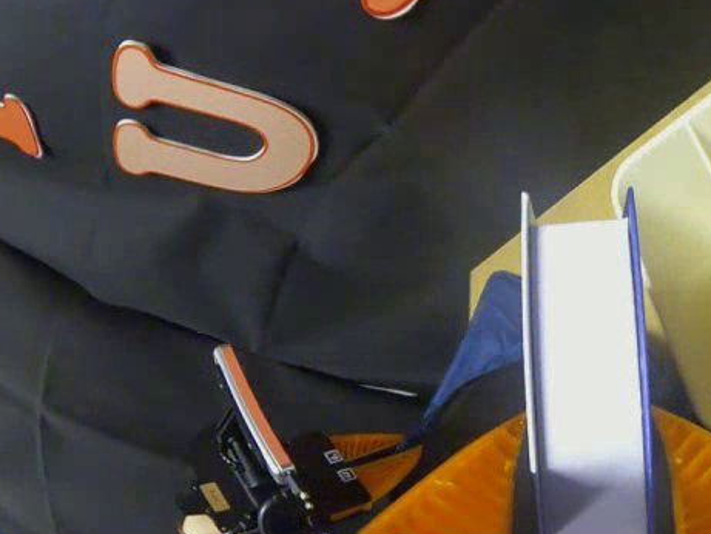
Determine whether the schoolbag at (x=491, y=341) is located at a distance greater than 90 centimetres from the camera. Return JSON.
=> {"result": false}
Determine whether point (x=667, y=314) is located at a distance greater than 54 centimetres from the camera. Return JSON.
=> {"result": false}
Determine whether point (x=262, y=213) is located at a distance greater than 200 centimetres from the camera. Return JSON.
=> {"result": false}
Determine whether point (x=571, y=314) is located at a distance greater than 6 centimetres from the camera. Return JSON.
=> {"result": true}
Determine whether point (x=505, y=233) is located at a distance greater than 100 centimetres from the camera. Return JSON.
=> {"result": false}
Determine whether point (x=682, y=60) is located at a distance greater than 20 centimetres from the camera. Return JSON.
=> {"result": true}
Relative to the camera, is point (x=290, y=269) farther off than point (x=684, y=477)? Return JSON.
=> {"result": true}
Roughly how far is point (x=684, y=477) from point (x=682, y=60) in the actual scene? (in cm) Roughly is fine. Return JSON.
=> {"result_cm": 54}
